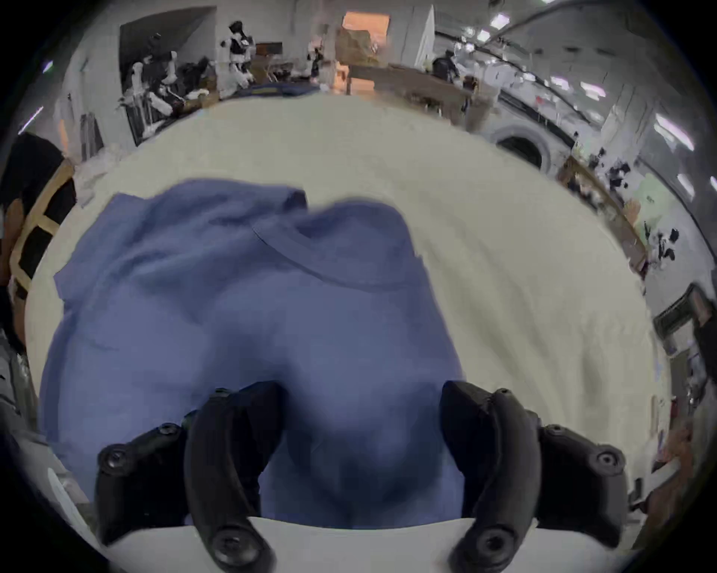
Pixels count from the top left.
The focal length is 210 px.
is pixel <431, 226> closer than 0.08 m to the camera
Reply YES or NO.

NO

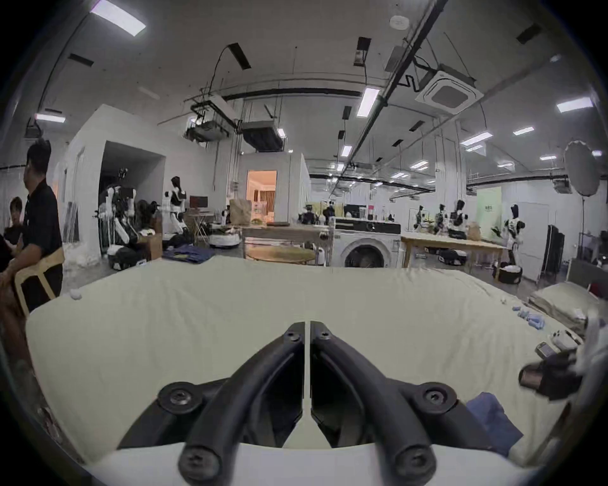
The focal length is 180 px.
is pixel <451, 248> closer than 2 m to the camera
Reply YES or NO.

YES

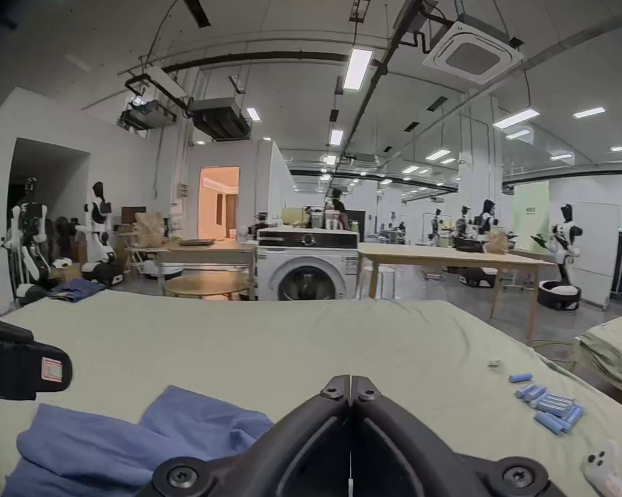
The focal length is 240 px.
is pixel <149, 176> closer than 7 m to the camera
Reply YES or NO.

YES

